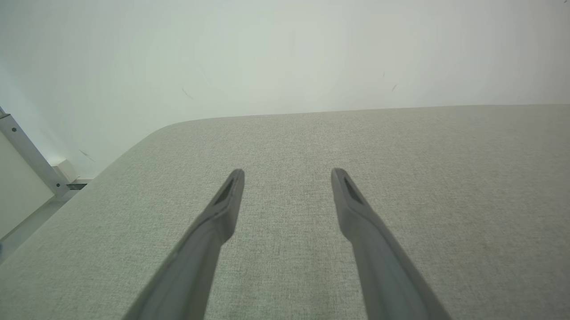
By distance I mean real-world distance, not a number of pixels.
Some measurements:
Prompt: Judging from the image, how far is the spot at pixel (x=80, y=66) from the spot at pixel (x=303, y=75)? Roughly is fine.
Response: About 66 cm

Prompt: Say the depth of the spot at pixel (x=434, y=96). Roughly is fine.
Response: About 60 cm

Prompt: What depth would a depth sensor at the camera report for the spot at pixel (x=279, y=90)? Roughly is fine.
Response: About 62 cm

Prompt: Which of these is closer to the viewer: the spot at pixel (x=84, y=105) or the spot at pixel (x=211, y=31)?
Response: The spot at pixel (x=211, y=31)

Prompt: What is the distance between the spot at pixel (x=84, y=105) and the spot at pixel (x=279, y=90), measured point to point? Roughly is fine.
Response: About 64 cm

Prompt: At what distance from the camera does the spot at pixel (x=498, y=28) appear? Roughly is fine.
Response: About 50 cm

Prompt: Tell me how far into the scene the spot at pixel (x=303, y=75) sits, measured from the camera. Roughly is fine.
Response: About 60 cm

